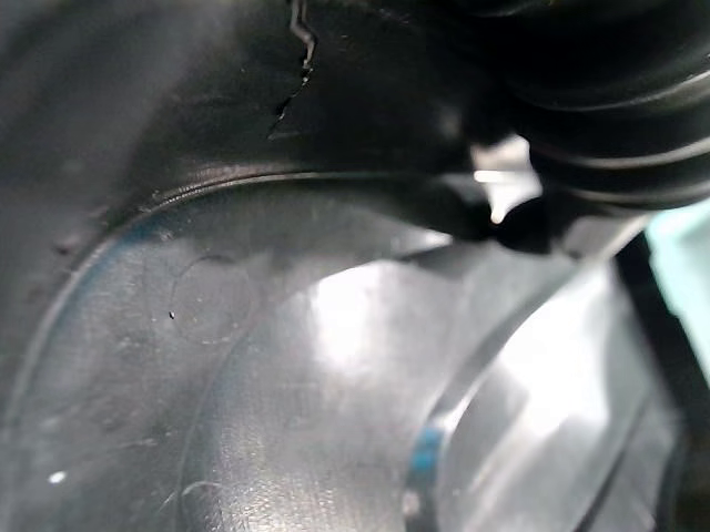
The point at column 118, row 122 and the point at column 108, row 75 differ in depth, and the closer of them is the point at column 108, row 75.
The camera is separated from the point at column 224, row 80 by 6.4 centimeters.
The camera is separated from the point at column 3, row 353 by 8.5 centimeters.
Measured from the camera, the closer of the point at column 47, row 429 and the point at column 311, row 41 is the point at column 311, row 41.
